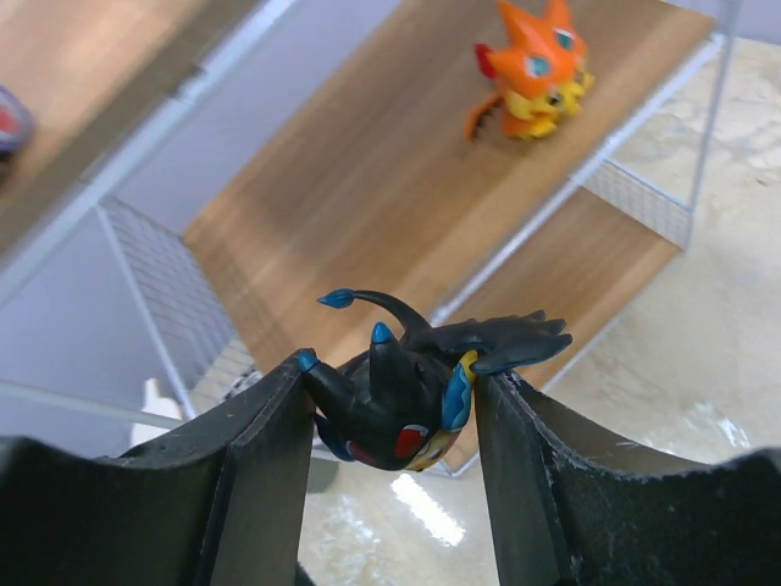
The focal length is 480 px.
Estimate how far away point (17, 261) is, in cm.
10.9
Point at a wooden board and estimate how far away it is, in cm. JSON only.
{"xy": [370, 194], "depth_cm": 28.2}
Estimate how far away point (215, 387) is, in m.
0.603
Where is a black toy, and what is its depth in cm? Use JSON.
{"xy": [394, 405], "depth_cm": 11.4}
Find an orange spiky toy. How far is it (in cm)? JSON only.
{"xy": [541, 78], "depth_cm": 19.8}
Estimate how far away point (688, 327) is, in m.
0.415
